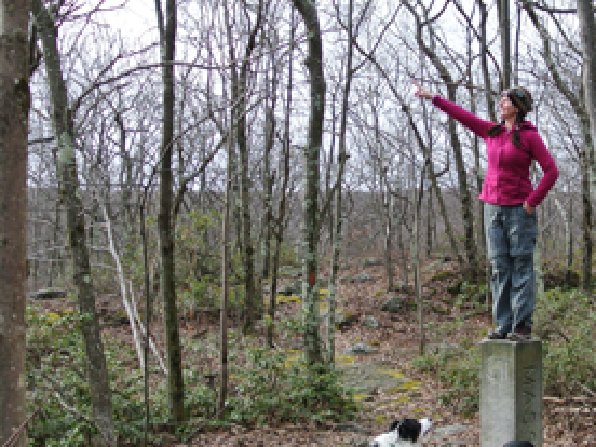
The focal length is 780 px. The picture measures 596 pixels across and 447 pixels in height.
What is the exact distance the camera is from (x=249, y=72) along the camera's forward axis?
35.8 ft

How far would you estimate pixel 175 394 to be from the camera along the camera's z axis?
1060 cm

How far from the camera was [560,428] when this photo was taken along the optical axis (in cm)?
982

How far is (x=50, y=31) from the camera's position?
9.51 metres

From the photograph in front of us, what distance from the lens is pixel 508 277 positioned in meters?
6.92

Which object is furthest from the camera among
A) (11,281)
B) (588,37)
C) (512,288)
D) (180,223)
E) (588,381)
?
(180,223)

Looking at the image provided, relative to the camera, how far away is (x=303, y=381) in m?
11.6

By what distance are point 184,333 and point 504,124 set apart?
12.4 meters

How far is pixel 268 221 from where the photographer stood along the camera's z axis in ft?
64.4

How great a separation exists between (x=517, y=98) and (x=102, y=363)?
5.79m

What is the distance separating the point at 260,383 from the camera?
11604 mm

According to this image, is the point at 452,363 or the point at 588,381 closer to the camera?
the point at 588,381

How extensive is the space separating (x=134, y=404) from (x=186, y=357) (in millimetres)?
3943

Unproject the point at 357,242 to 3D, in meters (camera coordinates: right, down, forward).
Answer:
(3.09, 1.01, 39.81)

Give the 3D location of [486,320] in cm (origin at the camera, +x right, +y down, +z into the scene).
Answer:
(462, 238, 1847)

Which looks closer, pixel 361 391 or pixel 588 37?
pixel 588 37

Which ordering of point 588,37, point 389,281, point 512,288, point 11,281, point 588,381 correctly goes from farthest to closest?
point 389,281, point 588,381, point 512,288, point 588,37, point 11,281

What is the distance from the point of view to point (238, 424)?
1098cm

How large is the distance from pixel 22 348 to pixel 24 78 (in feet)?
2.57

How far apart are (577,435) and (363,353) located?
8.67 metres

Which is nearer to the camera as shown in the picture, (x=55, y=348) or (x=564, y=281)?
(x=55, y=348)

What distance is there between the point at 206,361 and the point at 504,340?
783cm

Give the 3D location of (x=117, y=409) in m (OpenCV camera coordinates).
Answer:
(-2.33, 2.46, 10.62)
